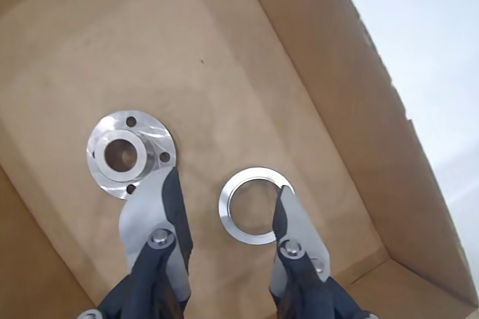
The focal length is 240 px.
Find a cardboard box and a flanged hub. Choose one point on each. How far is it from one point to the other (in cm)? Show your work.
Cardboard box: at (101, 51), depth ≈ 14.8 cm
Flanged hub: at (150, 136), depth ≈ 15.2 cm
Gap across the image ≈ 6.3 cm
Depth gap = 15.2 - 14.8 = 0.4 cm
Straight-line distance = √(gap across the image² + depth gap²) = √(6.3² + 0.4²) = 6.3 cm
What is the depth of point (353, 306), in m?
0.08
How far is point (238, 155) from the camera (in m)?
0.16
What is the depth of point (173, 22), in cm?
14.6
